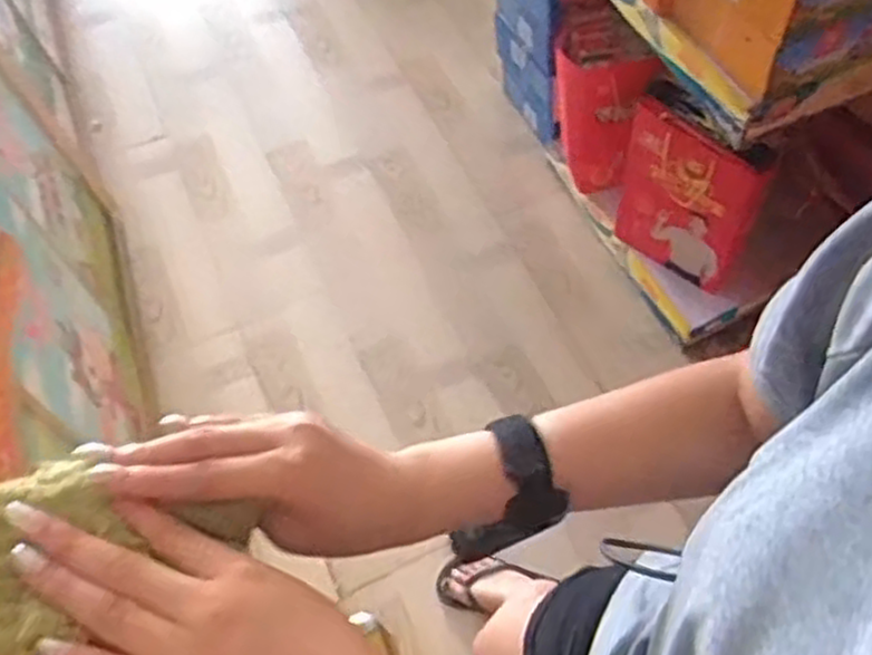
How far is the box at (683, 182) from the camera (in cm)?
146.9
